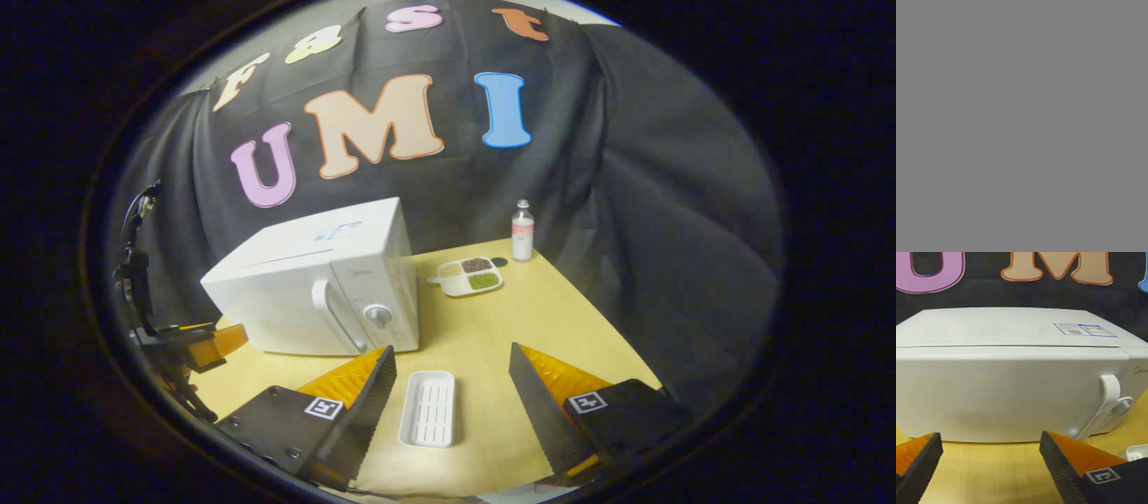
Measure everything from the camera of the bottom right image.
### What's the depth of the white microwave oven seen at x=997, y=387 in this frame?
I'd say 231 millimeters.

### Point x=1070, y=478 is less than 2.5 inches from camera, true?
No.

